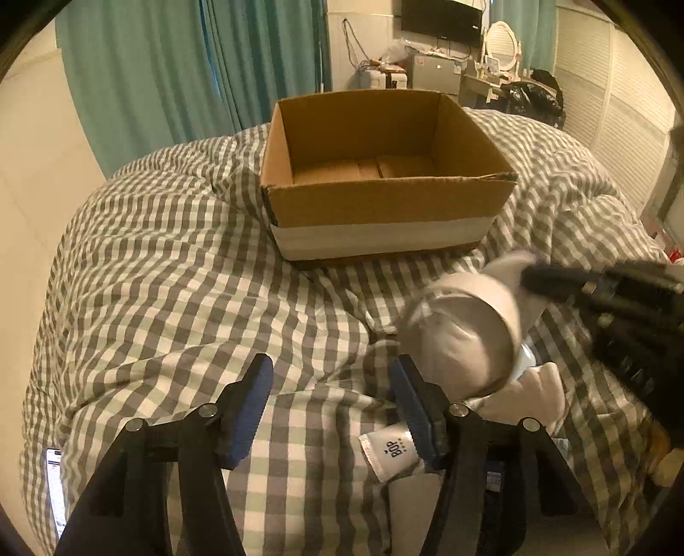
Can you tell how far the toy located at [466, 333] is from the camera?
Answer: about 12.3 cm
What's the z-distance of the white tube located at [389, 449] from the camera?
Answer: about 13.7 cm
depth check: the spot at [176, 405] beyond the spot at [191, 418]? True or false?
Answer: true
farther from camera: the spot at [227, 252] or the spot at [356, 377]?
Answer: the spot at [227, 252]
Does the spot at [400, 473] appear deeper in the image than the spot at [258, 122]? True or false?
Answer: false
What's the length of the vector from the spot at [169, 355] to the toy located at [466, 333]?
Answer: about 16.8 cm
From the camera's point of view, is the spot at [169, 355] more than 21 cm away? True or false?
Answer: false
